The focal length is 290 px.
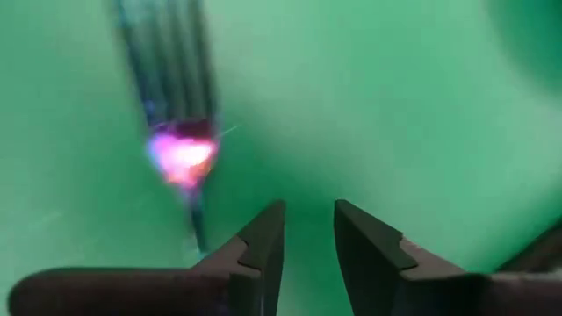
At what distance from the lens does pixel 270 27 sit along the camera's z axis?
0.09 m

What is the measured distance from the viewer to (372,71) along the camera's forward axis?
10.5 centimetres

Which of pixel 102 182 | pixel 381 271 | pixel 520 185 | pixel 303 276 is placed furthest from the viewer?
pixel 520 185

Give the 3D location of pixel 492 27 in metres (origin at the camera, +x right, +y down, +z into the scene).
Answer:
(0.085, -0.054, 0.114)

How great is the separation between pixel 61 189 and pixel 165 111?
3.9cm

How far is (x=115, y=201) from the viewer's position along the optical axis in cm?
9.0

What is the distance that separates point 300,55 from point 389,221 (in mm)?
74

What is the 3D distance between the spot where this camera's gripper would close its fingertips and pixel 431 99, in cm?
6.5

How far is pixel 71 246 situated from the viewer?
3.51 inches

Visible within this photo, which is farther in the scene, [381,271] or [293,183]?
[293,183]

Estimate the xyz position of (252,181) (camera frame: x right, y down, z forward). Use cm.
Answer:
(-1.1, 0.8, 10.0)

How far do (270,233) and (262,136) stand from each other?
0.119 feet

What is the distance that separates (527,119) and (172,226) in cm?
15.5

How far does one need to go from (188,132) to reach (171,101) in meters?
0.01

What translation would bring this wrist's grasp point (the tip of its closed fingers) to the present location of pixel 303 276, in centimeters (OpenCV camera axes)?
(-0.2, 2.7, 0.1)

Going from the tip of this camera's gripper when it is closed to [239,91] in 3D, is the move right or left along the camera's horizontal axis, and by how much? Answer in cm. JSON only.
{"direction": "left", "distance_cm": 2.5}

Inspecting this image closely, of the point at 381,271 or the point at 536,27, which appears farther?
the point at 536,27

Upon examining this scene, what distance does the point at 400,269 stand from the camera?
0.06 metres

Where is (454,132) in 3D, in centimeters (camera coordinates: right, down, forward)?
(7.1, -1.1, 11.7)

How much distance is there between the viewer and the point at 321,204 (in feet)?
0.35

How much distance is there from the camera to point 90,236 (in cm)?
9.0

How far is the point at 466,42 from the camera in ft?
0.37

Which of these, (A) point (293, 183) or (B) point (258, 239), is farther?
(A) point (293, 183)

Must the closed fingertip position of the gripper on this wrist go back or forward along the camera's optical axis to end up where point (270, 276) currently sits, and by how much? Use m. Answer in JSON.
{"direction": "back", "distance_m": 0.040}

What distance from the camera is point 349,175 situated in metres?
0.11

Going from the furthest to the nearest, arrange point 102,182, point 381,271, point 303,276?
point 303,276, point 102,182, point 381,271

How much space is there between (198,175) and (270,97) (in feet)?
0.12
